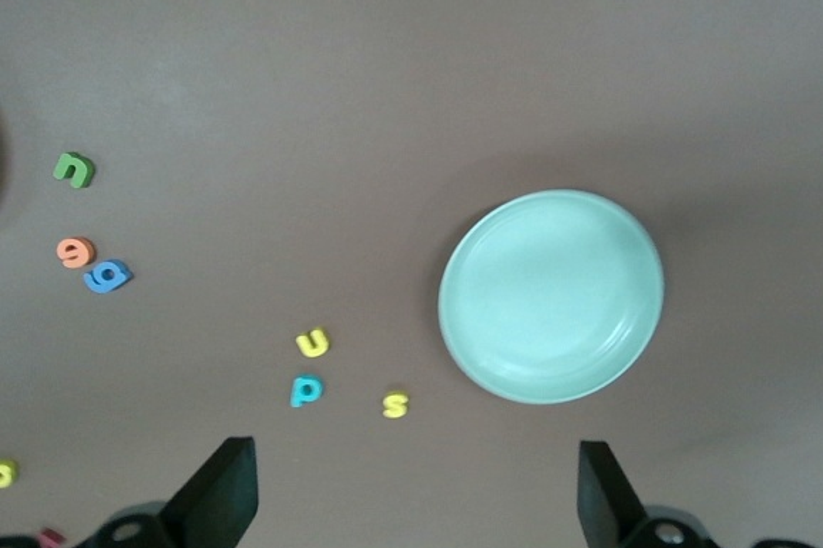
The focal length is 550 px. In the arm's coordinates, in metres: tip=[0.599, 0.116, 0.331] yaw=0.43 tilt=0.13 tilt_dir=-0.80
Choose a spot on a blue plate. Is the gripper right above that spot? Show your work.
Blue plate: pixel (551, 289)
Spot straight below the gripper: (426, 232)
Error right in the picture ≈ 0.113 m
Error up in the picture ≈ -0.056 m
Picture right, in the arm's axes = (cos(yaw), sin(yaw)) = (cos(0.43), sin(0.43)) = (0.909, 0.417)
Picture up, in the arm's axes = (-sin(yaw), cos(yaw)) = (-0.417, 0.909)
Move = error right · picture right + error up · picture up = 0.113 · (0.909, 0.417) + (-0.056) · (-0.417, 0.909) = (0.126, -0.004) m
Target = tip + move = (0.599, 0.116) + (0.126, -0.004) = (0.725, 0.112) m
Distance to move = √(0.126² + (-0.004)²) = 0.126 m
Lined up (within 0.02 m)? 0.126 ≥ 0.02, so no
